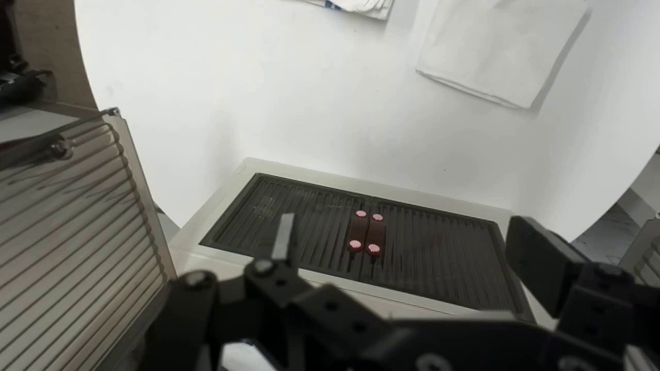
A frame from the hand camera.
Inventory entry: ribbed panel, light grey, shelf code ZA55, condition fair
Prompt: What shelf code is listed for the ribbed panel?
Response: The listed shelf code is ZA55.

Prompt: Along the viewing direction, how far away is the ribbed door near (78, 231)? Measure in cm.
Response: around 29 cm

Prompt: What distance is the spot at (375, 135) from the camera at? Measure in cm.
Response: around 61 cm

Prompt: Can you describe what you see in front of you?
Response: A pale-framed object with a dark ribbed top sits on a white surface with a curved edge, with narrow brown pieces near its middle. White folded cloth-like material lies further back, and a light ribbed panel stands at the left. Dark gripper parts fill the bottom of the view.

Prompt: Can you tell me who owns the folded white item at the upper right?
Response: No, I can't tell who owns it from the photo.

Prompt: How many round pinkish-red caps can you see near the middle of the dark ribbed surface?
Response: Four caps

